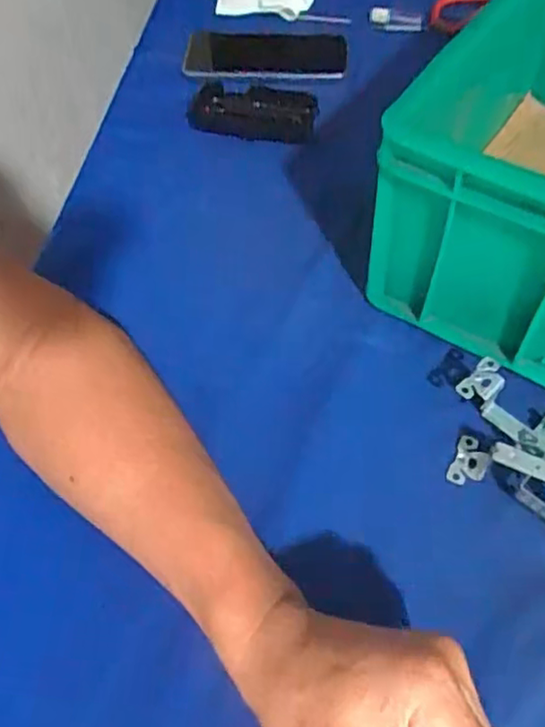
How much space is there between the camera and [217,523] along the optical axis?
303mm

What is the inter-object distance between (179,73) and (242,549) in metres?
0.495

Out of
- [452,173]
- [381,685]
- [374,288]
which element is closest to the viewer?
[381,685]

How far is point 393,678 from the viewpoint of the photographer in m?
0.234

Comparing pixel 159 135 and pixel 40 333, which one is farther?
pixel 159 135

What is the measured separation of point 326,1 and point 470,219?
40.1 cm

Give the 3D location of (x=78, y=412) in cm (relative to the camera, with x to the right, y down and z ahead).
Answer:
(-10.4, 2.7, 33.0)

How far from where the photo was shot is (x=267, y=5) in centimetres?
64.3

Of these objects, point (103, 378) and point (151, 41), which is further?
point (151, 41)

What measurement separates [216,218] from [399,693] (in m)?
0.460

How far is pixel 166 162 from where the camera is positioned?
0.613m

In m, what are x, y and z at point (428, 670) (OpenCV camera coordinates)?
(0.059, 0.117, 0.232)

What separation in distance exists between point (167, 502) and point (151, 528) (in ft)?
0.054

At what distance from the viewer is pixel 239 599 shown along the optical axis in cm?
28.0

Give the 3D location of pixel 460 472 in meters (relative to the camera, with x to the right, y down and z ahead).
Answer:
(0.114, 0.067, 0.374)

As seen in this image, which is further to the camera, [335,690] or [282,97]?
[282,97]

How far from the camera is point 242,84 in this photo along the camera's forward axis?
590 mm

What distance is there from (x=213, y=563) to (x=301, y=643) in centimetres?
5.4

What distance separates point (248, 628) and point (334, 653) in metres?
0.042

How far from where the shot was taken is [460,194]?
335mm

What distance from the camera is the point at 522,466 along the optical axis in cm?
34.8

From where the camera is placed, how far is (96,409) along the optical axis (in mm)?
332

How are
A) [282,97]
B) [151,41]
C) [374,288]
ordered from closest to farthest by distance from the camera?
[374,288] → [282,97] → [151,41]
